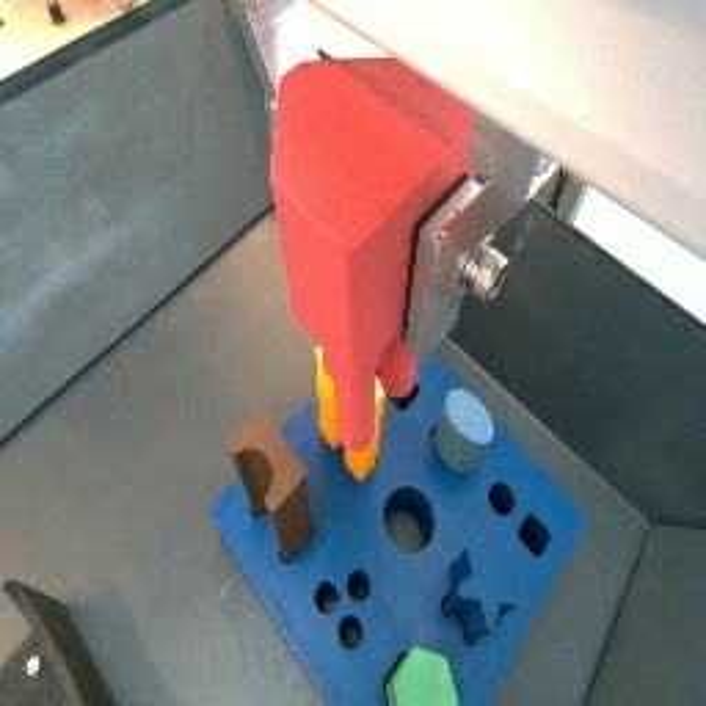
* **extra camera distance the point at 84,268 compared to the point at 395,271:** 353 millimetres
* **depth to the point at 175,608:** 375 millimetres
* **distant one of the point at 677,357, the point at 183,343:** the point at 183,343
* **depth at the point at 619,613:** 378 millimetres
* **measured depth of the point at 365,301:** 112 millimetres
* **measured distance the point at 619,613 to the point at 84,268:** 588 millimetres
